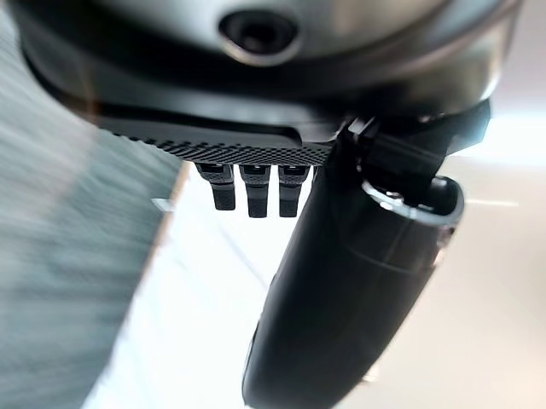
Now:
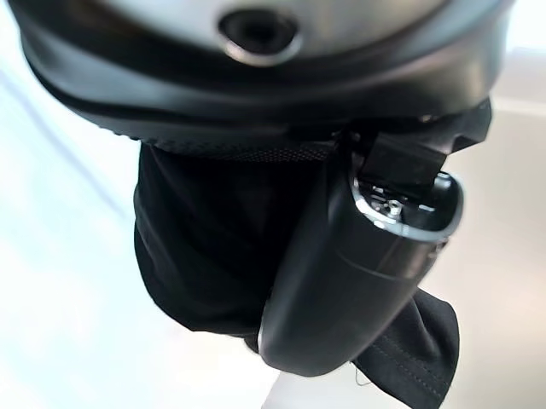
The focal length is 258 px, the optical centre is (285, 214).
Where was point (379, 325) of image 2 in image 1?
on the gripper
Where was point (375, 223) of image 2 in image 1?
moved
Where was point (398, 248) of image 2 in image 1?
on the gripper
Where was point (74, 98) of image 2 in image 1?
on the gripper
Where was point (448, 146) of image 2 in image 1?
on the gripper
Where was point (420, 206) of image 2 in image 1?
on the gripper
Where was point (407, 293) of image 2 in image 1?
on the gripper
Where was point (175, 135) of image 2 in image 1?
on the gripper
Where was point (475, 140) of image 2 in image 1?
on the gripper
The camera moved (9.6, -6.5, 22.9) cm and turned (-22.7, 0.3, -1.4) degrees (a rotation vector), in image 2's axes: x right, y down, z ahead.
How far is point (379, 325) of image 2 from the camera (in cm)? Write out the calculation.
Same point in image 1: it moves with the camera, so can't triangulate
Depth ≈ 7.9 cm
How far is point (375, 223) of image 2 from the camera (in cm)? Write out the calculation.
Same point in image 1: it moved, so can't triangulate
Depth ≈ 6.2 cm
